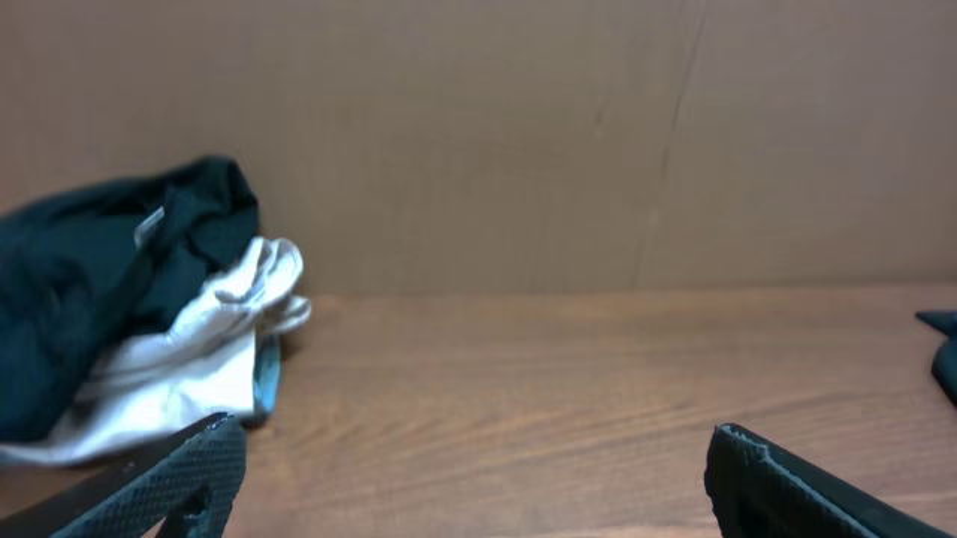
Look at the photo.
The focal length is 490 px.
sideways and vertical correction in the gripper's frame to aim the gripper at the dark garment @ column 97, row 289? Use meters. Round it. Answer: 0.25 meters to the left / 0.08 meters down.
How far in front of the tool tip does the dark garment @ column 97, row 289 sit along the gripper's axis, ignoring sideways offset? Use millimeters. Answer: 204 millimeters.
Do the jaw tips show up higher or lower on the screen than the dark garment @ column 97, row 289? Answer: Lower.
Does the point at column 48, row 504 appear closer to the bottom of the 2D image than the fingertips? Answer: Yes.
